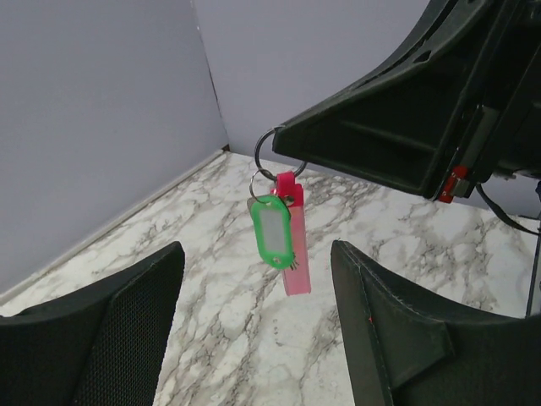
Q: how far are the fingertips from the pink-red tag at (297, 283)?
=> ~6.0cm
